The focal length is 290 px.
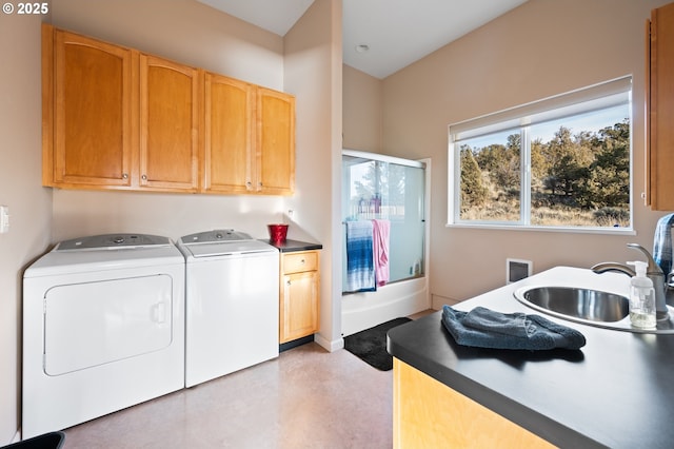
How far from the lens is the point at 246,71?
2.81m

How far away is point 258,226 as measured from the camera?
2.89m

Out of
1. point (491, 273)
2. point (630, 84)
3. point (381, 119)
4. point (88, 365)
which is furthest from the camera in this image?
point (381, 119)

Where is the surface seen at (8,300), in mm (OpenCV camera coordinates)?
(-1508, 351, 1342)

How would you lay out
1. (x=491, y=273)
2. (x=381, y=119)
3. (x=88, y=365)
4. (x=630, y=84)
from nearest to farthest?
(x=88, y=365), (x=630, y=84), (x=491, y=273), (x=381, y=119)

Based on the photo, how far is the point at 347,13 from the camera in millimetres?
2715

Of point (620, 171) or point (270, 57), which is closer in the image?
point (620, 171)

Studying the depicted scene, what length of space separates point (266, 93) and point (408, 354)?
2.53 metres

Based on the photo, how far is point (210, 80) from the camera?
2307 millimetres

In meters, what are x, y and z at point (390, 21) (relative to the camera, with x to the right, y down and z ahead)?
(0.51, -1.96, 2.82)

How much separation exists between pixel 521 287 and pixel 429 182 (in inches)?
87.1

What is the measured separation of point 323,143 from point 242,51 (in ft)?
4.28

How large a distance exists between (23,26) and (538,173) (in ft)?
11.9

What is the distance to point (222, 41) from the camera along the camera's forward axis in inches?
105

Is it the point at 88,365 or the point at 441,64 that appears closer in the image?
the point at 88,365

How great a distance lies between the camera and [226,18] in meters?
2.70

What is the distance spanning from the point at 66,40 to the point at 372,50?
2667 mm

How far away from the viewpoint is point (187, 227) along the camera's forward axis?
99.1 inches

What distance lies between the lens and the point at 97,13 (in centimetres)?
215

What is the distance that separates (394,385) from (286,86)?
2948 mm

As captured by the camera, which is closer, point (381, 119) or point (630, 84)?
point (630, 84)

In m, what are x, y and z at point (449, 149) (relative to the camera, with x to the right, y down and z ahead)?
(1.21, -0.81, 3.15)

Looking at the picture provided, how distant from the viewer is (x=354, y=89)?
12.1ft
